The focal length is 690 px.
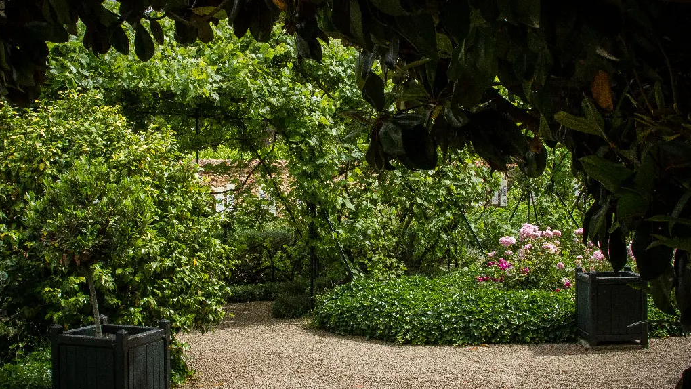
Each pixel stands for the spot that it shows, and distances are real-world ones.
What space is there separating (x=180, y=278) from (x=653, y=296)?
14.7 feet

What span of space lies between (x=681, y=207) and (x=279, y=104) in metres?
7.36

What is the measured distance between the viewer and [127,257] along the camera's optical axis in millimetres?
4757

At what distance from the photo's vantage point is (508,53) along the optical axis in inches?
53.2

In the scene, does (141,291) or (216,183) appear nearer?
(141,291)

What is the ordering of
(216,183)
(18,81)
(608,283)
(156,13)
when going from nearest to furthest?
(18,81) → (156,13) → (608,283) → (216,183)

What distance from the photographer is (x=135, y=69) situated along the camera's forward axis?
704 centimetres

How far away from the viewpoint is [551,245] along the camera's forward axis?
28.7 ft

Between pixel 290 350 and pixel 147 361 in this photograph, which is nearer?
pixel 147 361

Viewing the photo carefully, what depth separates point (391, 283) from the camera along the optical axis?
837cm

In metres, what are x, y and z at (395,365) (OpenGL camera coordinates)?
(0.44, -1.52, -6.24)

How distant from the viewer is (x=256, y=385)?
221 inches

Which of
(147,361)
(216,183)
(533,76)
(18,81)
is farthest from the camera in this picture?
(216,183)

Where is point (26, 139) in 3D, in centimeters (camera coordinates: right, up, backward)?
(-237, 41, -508)

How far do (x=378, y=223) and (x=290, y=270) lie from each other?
2072 mm

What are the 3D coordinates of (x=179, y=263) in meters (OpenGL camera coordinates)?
(-1.30, -0.54, -5.43)

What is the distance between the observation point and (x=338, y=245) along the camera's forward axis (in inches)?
347

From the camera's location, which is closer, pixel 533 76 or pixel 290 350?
pixel 533 76

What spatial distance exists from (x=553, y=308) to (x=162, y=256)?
4.29 meters

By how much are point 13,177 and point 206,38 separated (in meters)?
3.42

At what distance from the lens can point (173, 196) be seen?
214 inches

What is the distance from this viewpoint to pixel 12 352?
5.27m

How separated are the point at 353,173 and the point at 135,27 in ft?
22.6
